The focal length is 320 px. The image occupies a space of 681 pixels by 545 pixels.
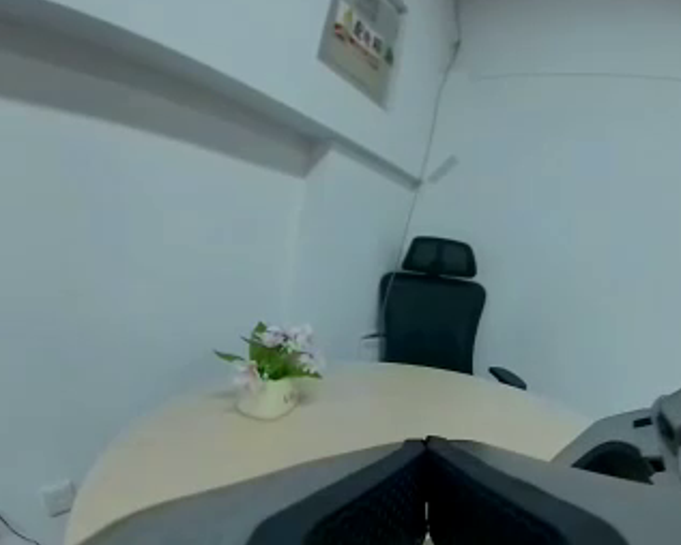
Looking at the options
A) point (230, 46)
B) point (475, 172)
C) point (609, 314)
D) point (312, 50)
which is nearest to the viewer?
point (230, 46)

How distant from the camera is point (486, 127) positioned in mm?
1442

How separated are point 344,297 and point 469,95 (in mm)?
1237

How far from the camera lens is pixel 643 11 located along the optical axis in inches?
35.44

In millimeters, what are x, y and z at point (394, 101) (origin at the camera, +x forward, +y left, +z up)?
(1309, -210, 745)

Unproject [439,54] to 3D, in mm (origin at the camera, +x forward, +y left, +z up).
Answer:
(1530, -490, 1205)

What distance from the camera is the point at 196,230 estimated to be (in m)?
0.944

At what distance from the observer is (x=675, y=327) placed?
88.2 centimetres

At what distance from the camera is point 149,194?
0.820 m

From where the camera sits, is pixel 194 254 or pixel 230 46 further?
pixel 194 254

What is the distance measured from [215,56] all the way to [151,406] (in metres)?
0.952

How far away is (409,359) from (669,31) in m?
2.083

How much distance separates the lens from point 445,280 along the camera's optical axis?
1494mm

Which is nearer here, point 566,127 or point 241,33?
point 241,33

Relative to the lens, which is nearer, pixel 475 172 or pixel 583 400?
pixel 583 400

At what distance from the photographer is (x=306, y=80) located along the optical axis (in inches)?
37.24

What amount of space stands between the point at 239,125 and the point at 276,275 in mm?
522

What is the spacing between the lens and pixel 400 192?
5.051 ft

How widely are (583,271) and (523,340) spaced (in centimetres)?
41.9

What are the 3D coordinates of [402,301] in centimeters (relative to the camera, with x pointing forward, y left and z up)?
(149.1, -28.8, -13.6)

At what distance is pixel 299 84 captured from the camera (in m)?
0.929

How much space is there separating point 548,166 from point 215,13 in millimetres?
1392

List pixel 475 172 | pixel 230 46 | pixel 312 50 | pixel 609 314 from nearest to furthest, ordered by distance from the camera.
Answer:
pixel 230 46 → pixel 312 50 → pixel 609 314 → pixel 475 172
